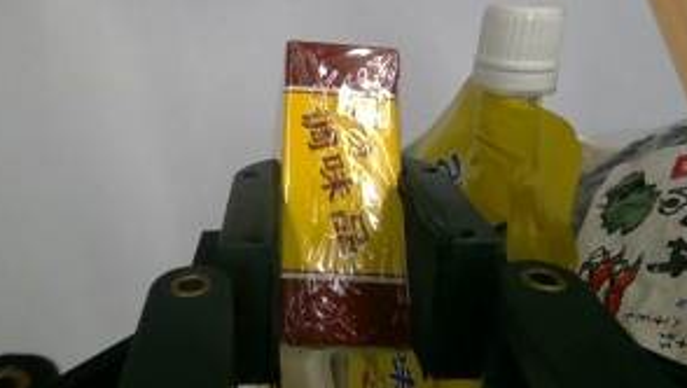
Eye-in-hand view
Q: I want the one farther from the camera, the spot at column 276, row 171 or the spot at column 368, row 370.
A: spot at column 368, row 370
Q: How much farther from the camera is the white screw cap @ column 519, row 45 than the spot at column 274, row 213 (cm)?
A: 4.2
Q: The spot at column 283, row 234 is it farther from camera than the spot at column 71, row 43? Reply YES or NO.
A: NO
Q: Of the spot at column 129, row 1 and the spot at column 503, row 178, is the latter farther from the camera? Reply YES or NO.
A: NO
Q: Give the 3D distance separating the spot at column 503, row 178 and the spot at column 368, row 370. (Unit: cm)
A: 10.0
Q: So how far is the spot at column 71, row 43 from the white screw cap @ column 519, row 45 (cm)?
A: 28.2
